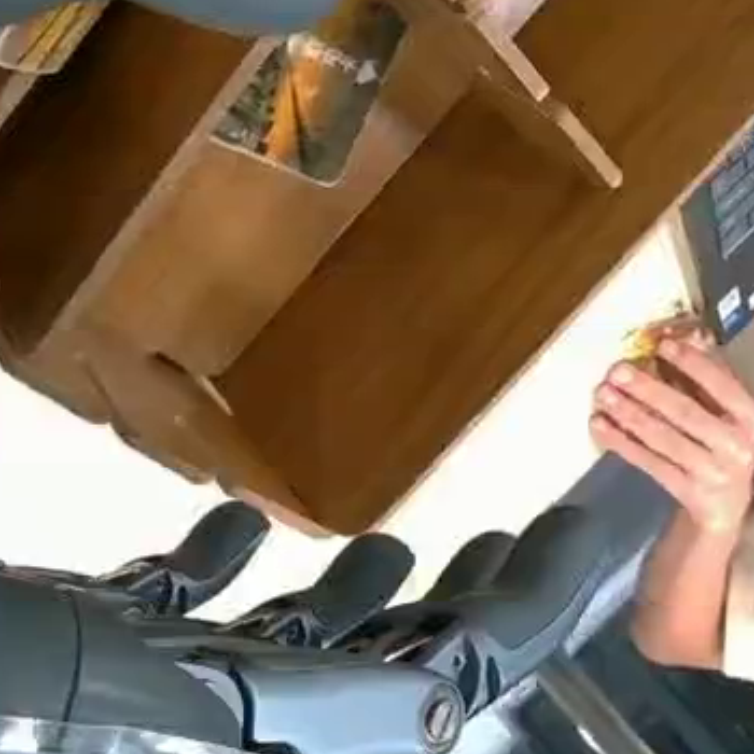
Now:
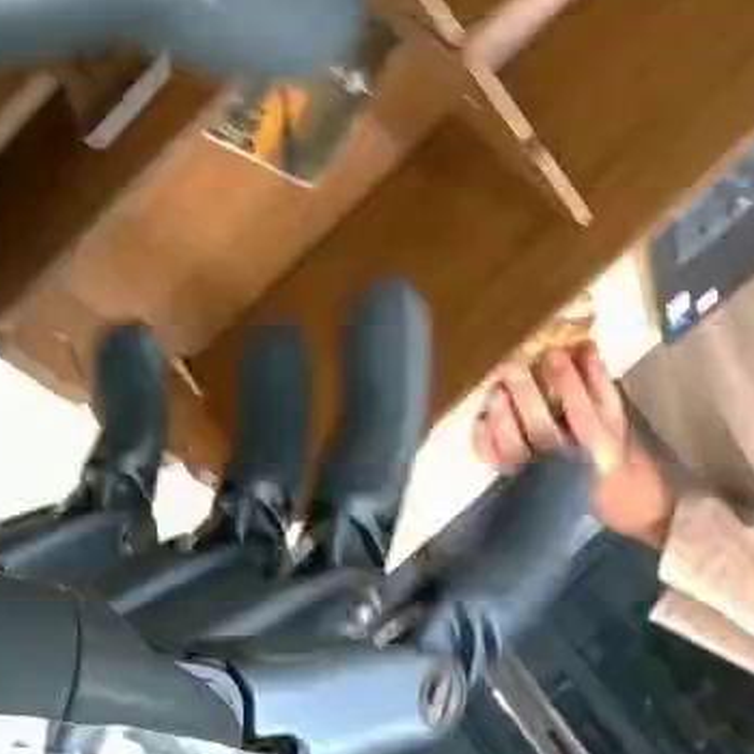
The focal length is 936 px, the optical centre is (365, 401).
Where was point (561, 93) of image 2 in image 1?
[579, 55]
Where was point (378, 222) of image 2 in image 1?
[401, 215]
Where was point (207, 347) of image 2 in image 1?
[234, 362]
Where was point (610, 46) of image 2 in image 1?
[629, 4]
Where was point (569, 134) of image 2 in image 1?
[591, 99]
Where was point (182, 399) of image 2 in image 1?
[210, 417]
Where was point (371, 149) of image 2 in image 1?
[386, 139]
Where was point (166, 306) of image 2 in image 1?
[187, 322]
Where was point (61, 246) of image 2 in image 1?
[63, 253]
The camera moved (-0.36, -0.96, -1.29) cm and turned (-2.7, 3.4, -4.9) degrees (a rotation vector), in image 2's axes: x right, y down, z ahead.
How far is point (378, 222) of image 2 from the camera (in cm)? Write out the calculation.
Match in image 1: (401, 215)
Lens distortion: small
Corrected for the turn = (401, 215) rotated by (2.7, -3.4, 4.9) degrees = (363, 170)
Shift in y = 170 - 222 = -52 px
Pixels from centre = 170 - 401 = -231 px
Depth = (focal length × move down - pixels from centre × move ahead) / shift = (936 × (-0.96) - (-231) × (-1.29)) / (-52) = (-898.56 - 297.99) / (-52) = -1196.55 / (-52) = 23.0 cm
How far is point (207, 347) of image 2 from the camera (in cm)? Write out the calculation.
Match in image 1: (234, 362)
Lens distortion: small
Corrected for the turn = (234, 362) rotated by (2.7, -3.4, 4.9) degrees = (182, 304)
Shift in y = 304 - 347 = -43 px
Pixels from centre = 304 - 401 = -97 px
Depth = (focal length × move down - pixels from centre × move ahead) / shift = (936 × (-0.96) - (-97) × (-1.29)) / (-43) = (-898.56 - 125.13) / (-43) = -1023.69 / (-43) = 23.8 cm
